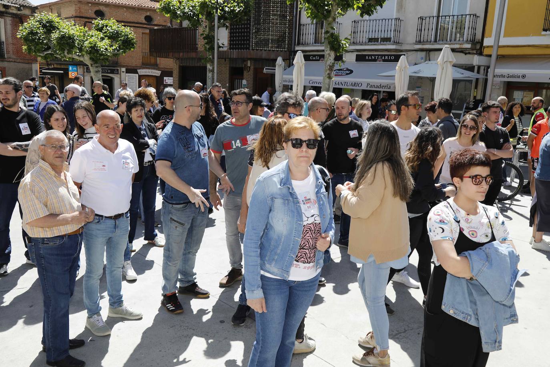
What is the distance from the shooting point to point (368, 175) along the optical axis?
3041 mm

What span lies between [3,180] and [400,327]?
428 centimetres

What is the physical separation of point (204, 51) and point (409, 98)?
20.8 metres

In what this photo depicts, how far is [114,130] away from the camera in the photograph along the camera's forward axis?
365 centimetres

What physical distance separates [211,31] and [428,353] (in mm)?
18289

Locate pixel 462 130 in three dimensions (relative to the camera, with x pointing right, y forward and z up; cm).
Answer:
(216, 499, 61)

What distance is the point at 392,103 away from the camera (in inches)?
380

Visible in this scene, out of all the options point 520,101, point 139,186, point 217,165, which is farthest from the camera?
point 520,101

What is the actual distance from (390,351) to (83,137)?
396 centimetres

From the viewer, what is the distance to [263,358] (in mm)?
2582

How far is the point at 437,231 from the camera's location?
2.45m

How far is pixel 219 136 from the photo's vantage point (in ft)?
14.4

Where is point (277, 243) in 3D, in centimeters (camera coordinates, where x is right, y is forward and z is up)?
(2, 254, -35)

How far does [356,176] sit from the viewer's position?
10.5 ft

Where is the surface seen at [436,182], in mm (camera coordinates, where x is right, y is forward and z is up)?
(1814, 4863, 7)

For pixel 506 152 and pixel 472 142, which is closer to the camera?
pixel 472 142

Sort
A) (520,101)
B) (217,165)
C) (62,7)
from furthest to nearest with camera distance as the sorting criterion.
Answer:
1. (62,7)
2. (520,101)
3. (217,165)

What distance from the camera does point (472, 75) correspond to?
15.9 meters

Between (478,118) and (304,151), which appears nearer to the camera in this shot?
(304,151)

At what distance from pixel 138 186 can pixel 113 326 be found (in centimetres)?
196

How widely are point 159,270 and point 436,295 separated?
331cm

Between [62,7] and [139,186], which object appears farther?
[62,7]

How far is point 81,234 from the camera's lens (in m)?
3.24
